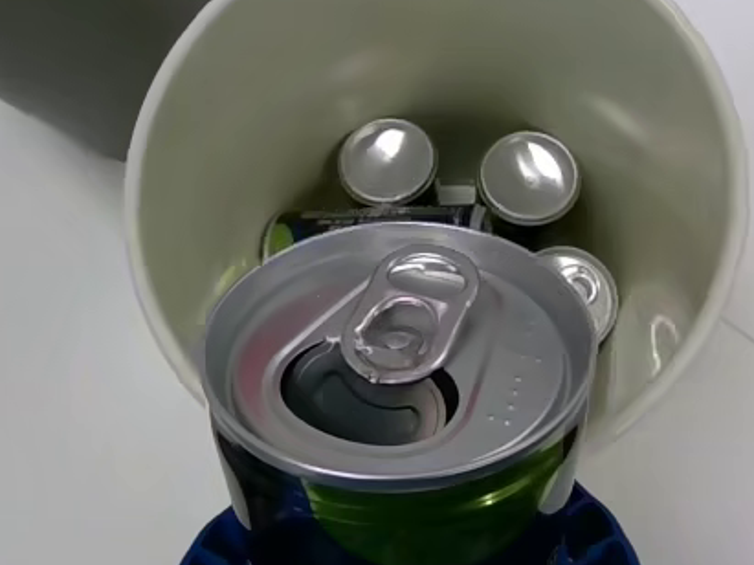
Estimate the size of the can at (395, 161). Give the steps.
Real size ≈ 5.0 cm
Edge pixels: (338, 161), (435, 161)
Apparent size = 435 - 338 = 97 px
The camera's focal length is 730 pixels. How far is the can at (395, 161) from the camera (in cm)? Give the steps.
Depth = focal length · real size / apparent size = 730 · 5.0 / 97 = 37.6 cm
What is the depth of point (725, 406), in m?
0.41
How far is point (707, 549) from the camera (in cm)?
39.6
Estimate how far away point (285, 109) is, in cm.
33.4
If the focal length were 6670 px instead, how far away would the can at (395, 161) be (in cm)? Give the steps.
Depth = focal length · real size / apparent size = 6670 · 5.0 / 97 = 343.8 cm
